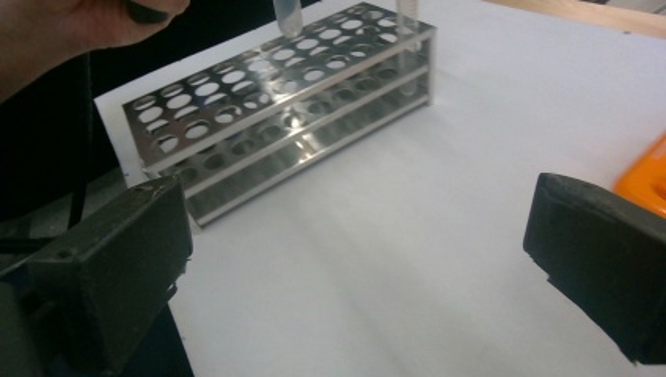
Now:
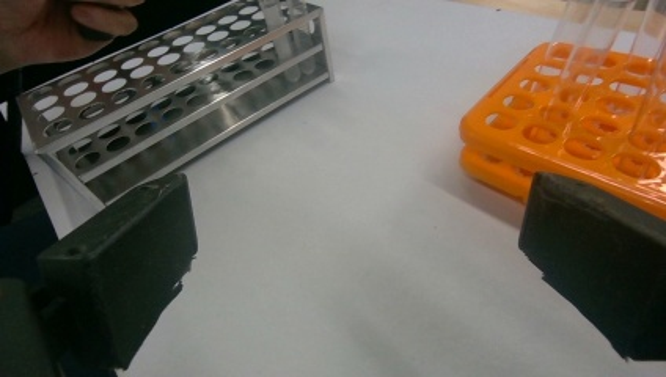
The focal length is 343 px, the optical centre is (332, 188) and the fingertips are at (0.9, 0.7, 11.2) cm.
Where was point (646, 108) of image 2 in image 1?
out of view
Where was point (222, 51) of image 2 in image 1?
[326, 71]
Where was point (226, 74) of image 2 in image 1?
[324, 94]
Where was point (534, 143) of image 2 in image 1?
out of view
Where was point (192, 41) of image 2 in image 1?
[294, 56]
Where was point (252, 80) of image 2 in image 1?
[348, 105]
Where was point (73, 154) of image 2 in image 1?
[171, 168]
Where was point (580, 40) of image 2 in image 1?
out of view
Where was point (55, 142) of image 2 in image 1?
[162, 161]
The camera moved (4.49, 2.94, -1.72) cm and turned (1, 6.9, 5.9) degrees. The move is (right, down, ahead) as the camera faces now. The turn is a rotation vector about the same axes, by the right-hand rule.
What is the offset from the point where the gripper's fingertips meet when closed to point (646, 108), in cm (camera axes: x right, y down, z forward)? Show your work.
Match in image 1: out of view, so can't triangulate
Depth by eye ~ 18.2 cm
Right of the camera ~ 16.9 cm
Down from the camera ~ -4.3 cm
Offset = (right, down, depth) - fingertips = (16.9, -4.3, 18.2) - (0.9, 0.7, 11.2) = (16.0, -5.0, 7.0) cm
Is that point where the fingertips would close? no
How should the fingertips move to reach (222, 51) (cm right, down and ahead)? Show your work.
Match in image 1: (326, 71)
Lens distortion: small
Corrected for the turn = (326, 71) rotated by (-1, -6.9, -5.9) degrees = (273, 80)
Parallax in x = 273 - 222 = 51 px
Pixels from centre = 273 - 332 = -59 px
Depth = (focal length * move right - pixels from centre * move ahead) / parallax = (343 * 4.49 - (-59) * (-1.72)) / 51 = (1540.07 - 101.48) / 51 = 1438.59 / 51 = 28.2 cm
Right of the camera = (x - centre x) * depth / focal length = (222 - 332) * 28.2 / 343 = -9.0 cm
Down from the camera = (y - centre y) * depth / focal length = (51 - 188) * 28.2 / 343 = -11.3 cm
Offset = (right, down, depth) - fingertips = (-9.0, -11.3, 28.2) - (0.9, 0.7, 11.2) = (-9.9, -12.0, 17.0) cm
Is that point where the fingertips would close? no
